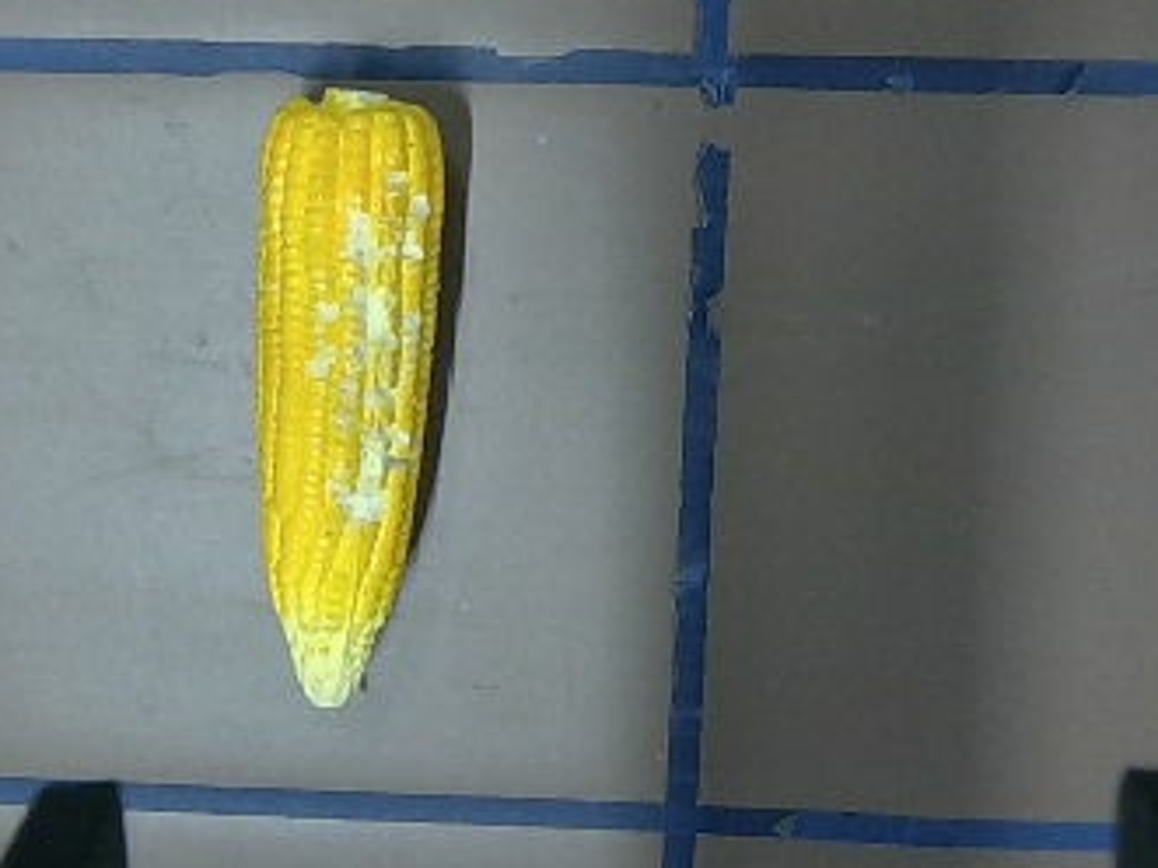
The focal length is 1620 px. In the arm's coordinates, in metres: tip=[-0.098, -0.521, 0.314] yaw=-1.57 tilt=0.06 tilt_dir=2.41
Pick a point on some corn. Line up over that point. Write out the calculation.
Corn: at (351, 159)
Spot straight below the gripper: (575, 253)
Error right in the picture ≈ -0.060 m
Error up in the picture ≈ 0.035 m
Picture right, in the arm's axes = (cos(yaw), sin(yaw)) = (cos(-1.57), sin(-1.57)) = (0.001, -1.000)
Picture up, in the arm's axes = (-sin(yaw), cos(yaw)) = (1.000, 0.001)
Move = error right * picture right + error up * picture up = -0.060 * (0.001, -1.000) + 0.035 * (1.000, 0.001) = (0.035, 0.060) m
New position = tip + move = (-0.098, -0.521) + (0.035, 0.060) = (-0.063, -0.461) m
Distance to move = sqrt(0.035^2 + 0.060^2) = 0.069 m
Lined up already (within 0.02 m)? 0.069 >= 0.02, so no
